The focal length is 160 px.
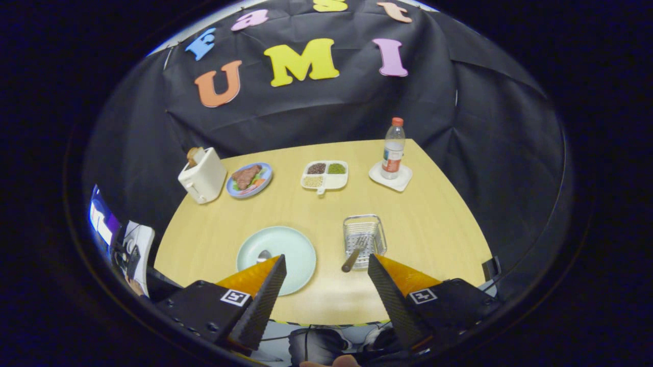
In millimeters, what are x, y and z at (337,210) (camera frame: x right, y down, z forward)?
(19, 74, 456)

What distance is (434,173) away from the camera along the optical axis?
531mm

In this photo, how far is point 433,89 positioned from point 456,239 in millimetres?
869

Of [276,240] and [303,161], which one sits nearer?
[276,240]

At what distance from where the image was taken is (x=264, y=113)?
0.734m

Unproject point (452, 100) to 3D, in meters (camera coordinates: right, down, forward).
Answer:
(0.720, -0.591, 0.628)

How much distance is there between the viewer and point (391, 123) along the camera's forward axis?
2.735ft

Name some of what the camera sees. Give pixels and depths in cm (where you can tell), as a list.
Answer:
- light wood bench (433, 229): 36.2 cm
- pale green round plate (294, 249): 36.0 cm
- square silver wire cutlery holder (368, 240)

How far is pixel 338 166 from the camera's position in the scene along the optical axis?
59.2 centimetres

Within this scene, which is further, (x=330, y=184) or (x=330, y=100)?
(x=330, y=100)

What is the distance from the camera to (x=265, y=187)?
558mm

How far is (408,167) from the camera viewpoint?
570 mm

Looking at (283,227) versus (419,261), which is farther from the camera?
(283,227)

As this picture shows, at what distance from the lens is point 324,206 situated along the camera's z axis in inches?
18.54

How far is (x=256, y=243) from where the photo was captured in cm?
36.9

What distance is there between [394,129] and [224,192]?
0.651m

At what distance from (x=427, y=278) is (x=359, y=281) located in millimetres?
262

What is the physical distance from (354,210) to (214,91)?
0.996 metres
